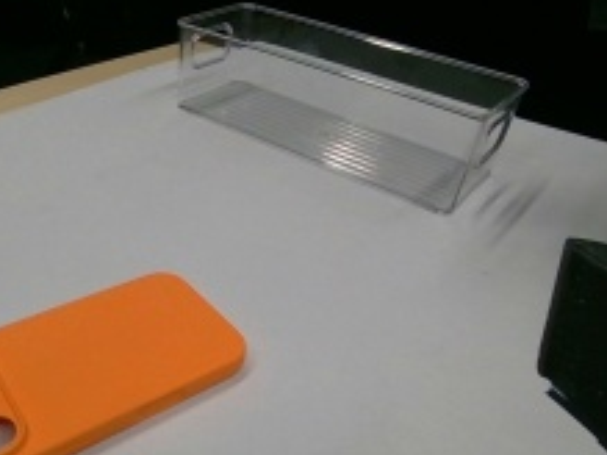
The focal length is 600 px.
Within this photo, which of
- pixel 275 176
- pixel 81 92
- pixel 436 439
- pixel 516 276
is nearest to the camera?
pixel 436 439

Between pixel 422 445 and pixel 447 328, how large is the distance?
83 millimetres

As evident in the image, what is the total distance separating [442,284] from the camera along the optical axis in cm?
36.5

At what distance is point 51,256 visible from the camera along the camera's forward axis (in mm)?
326

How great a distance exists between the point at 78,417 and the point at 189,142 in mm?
288

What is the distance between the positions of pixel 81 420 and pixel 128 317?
6.4 cm

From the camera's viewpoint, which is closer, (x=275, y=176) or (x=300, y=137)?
(x=275, y=176)

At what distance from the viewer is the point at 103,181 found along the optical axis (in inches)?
15.97

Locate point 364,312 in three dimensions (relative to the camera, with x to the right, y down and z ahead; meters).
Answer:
(0.032, 0.046, 0.332)

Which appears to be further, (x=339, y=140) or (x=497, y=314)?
(x=339, y=140)

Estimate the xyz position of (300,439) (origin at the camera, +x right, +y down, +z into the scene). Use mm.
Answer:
(-2, 89, 252)

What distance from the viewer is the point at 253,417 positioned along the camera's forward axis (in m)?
0.257

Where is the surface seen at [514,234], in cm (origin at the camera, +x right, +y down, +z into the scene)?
(13.8, 0.5, 42.8)

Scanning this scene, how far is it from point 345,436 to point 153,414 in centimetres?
8.2

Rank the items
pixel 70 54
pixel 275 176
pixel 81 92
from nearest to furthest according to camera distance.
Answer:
pixel 275 176 < pixel 81 92 < pixel 70 54

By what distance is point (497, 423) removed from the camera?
28.0 centimetres

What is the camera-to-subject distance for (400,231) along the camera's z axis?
1.340ft

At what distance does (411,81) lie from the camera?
0.506 metres

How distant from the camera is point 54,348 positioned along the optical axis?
253mm

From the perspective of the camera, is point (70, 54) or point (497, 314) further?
point (70, 54)

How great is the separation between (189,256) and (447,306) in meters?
0.148

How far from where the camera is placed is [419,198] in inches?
17.50

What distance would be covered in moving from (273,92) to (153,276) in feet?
0.716
